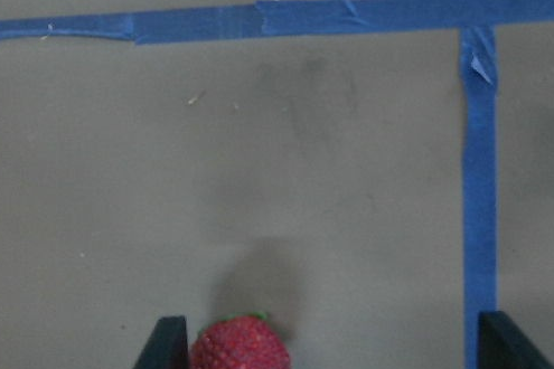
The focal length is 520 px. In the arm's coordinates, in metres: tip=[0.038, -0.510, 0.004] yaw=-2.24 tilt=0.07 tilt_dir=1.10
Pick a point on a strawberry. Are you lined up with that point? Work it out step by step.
Strawberry: at (240, 360)
Where the gripper would land: (330, 318)
Error right in the picture: about -0.025 m
Error up in the picture: about -0.002 m
Picture right, in the arm's axes = (cos(yaw), sin(yaw)) = (cos(-2.24), sin(-2.24)) = (-0.620, -0.784)
Picture up, in the arm's axes = (-sin(yaw), cos(yaw)) = (0.784, -0.620)
Move = error right * picture right + error up * picture up = -0.025 * (-0.620, -0.784) + (-0.002) * (0.784, -0.620) = (0.014, 0.021) m
Target = tip + move = (0.038, -0.510) + (0.014, 0.021) = (0.052, -0.489) m
Length of the move = sqrt(0.014^2 + 0.021^2) = 0.025 m
Lined up (within 0.02 m)? 0.025 >= 0.02, so no
